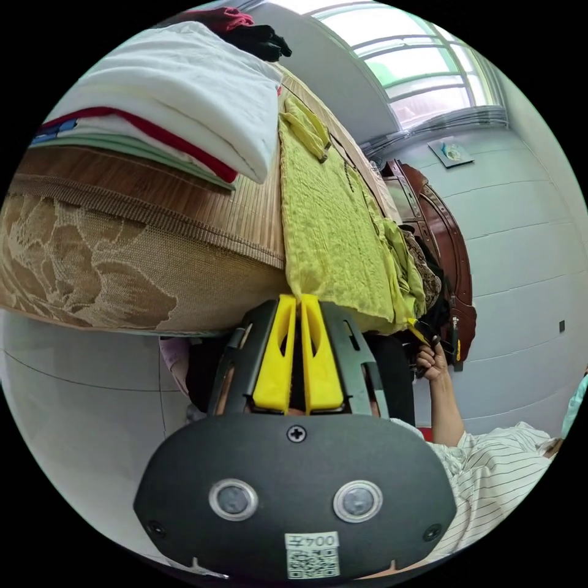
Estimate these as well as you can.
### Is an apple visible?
Nope

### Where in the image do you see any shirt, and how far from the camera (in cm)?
<334, 226>, 35.9cm

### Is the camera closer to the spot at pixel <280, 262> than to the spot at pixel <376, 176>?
Yep

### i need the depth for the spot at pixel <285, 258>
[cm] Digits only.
20.9

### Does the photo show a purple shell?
Nope

